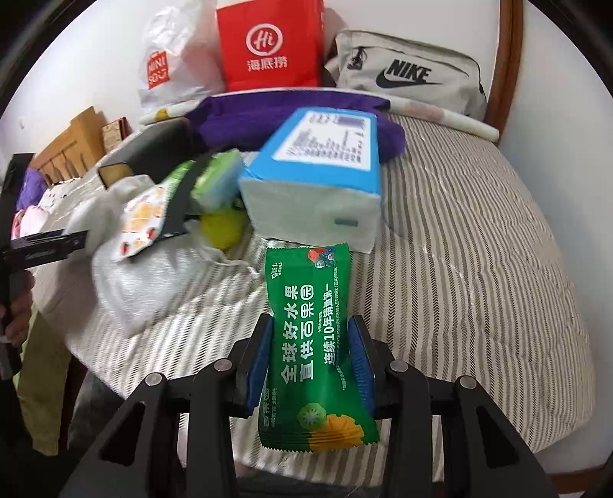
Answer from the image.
Distance (the green fruit-snack packet at (x=314, y=338), the blue tissue pack at (x=325, y=164)) (m) ... 0.10
the spot at pixel (x=276, y=199) observed depth (m) ... 0.14
the blue tissue pack at (x=325, y=164) camera depth (m) ... 0.14
the green fruit-snack packet at (x=314, y=338) range from camera (m) ... 0.10
